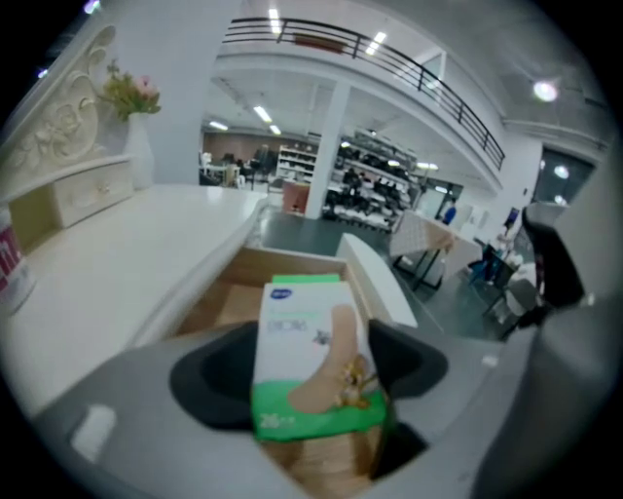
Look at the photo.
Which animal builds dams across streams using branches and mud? Beavers build dams out of branches and mud.
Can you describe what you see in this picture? My gripper is at a box above an open wooden drawer beside a white desk, in a large indoor space with shelves, a cloth-covered table and a railed upper level.
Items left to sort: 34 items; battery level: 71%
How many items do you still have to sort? 34 items.
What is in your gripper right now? I have a white and green box with a picture of a bandage strip on it between my fingers.
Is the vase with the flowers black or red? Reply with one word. White.
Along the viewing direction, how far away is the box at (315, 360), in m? 0.074 m
